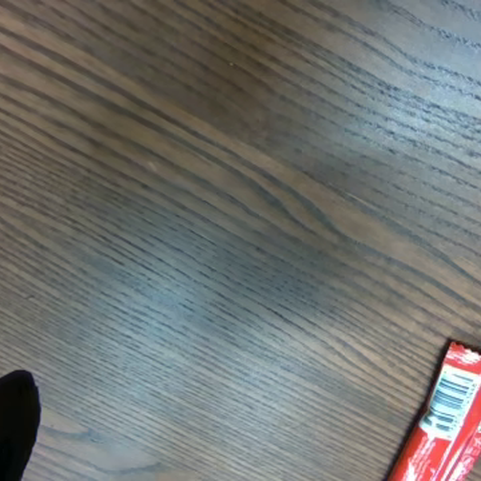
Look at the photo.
Moving forward 5 cm along where it's aimed, does the hand stay short of the small barcode?
a. No
b. Yes
b

Looking at the image, how far left or right of the fingertips is the small barcode?
a. left: 8.5 cm
b. right: 8.5 cm
b

